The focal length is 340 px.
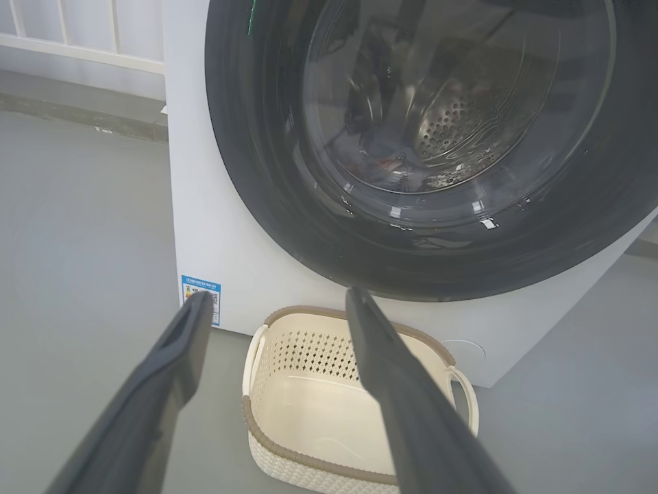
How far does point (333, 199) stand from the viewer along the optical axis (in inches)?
15.67

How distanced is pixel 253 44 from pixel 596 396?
85.0cm

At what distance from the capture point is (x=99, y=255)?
2.128 ft

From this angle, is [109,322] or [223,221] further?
[109,322]

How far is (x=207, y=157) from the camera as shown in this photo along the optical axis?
38.0cm

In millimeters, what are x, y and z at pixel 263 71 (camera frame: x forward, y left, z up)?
(313, 63, 169)

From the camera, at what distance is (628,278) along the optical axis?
1135 millimetres

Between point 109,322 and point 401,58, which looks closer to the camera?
point 401,58

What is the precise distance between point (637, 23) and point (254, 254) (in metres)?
0.445

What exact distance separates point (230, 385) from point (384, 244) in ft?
1.080

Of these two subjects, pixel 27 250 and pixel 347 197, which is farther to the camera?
pixel 27 250

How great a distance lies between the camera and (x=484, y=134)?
1.286 feet

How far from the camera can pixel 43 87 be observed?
1.025m

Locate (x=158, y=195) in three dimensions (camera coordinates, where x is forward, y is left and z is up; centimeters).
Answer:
(85.6, 46.3, 13.7)

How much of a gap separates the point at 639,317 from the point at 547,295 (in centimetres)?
73.5

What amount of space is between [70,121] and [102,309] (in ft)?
2.939

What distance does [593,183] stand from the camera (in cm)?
35.0

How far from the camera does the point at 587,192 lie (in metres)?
0.355

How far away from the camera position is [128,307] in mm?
570

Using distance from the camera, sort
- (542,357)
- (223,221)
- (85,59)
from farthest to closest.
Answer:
(85,59)
(542,357)
(223,221)

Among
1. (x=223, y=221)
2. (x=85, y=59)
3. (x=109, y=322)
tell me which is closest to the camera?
(x=223, y=221)

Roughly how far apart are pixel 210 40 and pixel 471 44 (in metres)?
0.253

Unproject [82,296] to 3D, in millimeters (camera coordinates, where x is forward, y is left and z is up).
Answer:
(562, 453, -93)
